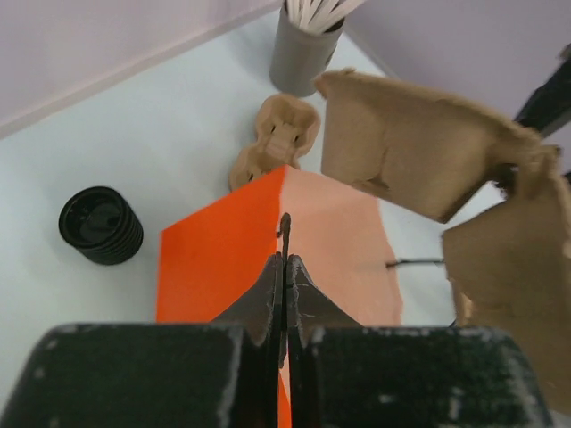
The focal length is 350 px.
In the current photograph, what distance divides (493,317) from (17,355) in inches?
22.45

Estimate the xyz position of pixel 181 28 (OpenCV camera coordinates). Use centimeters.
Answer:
(-20.5, -35.9, 66.1)

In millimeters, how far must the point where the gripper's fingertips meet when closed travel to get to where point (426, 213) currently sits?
68

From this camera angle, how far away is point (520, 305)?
0.127m

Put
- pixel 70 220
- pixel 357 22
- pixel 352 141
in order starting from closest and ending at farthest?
1. pixel 352 141
2. pixel 70 220
3. pixel 357 22

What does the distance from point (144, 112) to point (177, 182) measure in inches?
5.77

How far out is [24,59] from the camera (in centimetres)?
50.6

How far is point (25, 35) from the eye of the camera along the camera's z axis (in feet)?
1.576

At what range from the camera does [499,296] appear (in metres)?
0.135

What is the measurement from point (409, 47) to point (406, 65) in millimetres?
40

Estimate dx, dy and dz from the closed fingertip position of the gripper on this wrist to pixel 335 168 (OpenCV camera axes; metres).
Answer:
(0.026, -0.043, 0.030)

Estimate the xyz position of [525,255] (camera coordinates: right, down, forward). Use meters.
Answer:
(0.087, 0.014, 0.127)

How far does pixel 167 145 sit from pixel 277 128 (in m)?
0.196

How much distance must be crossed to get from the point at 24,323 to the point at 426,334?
0.597m

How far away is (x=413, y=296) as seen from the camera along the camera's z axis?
0.600 m

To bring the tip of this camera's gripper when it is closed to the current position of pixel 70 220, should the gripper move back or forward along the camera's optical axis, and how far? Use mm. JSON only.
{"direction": "forward", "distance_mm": 305}

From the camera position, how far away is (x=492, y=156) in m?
0.141

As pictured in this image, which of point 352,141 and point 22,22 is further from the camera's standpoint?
point 22,22

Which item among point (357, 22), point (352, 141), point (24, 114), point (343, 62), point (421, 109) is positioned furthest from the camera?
point (357, 22)

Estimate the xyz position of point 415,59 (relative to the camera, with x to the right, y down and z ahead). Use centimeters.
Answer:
(27.8, -34.5, 75.8)

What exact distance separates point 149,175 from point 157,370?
59.6 cm

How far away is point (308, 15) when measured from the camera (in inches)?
23.29

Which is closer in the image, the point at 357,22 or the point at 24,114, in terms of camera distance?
the point at 24,114

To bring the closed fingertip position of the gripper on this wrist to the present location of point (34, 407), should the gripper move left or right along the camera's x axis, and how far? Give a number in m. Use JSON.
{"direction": "left", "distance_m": 0.020}

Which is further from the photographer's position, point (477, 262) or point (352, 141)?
point (352, 141)

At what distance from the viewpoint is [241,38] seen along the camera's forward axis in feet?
2.333

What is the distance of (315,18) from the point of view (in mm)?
599
